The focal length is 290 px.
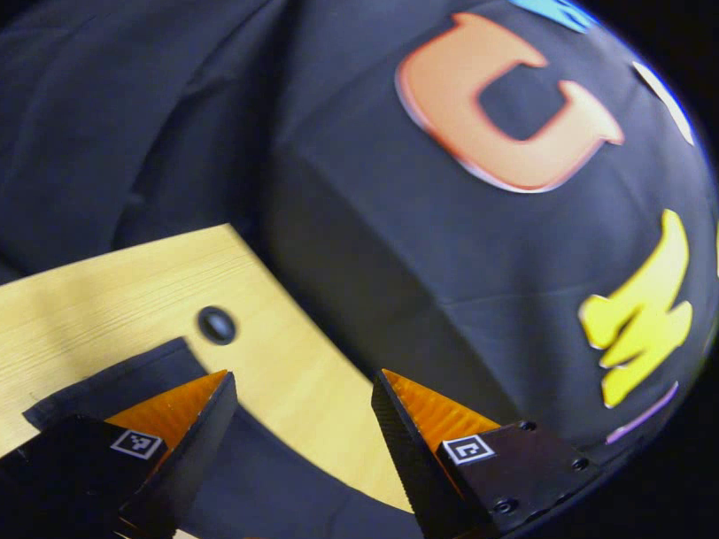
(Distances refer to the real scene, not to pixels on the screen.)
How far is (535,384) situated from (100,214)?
0.96m

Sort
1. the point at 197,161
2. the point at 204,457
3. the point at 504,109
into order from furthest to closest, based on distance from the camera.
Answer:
the point at 197,161, the point at 504,109, the point at 204,457

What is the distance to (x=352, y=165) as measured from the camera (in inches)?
14.65

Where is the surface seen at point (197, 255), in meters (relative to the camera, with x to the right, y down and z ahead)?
(-0.224, -0.023, 0.346)

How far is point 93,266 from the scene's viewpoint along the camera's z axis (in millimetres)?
210

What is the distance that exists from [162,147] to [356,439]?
67.0 centimetres

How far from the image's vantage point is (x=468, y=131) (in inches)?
12.76

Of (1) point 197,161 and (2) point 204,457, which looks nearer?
(2) point 204,457

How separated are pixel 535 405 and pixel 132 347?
672 millimetres

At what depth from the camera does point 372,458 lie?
32.3 centimetres

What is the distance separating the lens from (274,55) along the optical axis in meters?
0.34

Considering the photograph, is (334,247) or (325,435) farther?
(334,247)

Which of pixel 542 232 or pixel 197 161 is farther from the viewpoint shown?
pixel 197 161

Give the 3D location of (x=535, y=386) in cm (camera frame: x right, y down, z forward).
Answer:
(34.6, 24.6, 42.3)

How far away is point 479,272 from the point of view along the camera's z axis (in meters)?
0.39

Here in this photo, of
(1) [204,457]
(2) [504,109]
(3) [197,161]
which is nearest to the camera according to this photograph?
(1) [204,457]

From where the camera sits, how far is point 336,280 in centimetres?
44.2

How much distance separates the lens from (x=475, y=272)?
388 millimetres

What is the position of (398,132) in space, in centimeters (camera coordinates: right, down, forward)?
(6.0, -21.0, 34.4)

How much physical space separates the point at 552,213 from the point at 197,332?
0.49 m

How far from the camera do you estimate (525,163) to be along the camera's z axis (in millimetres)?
318

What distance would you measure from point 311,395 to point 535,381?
411 mm

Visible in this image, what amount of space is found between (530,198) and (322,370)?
1.321 feet
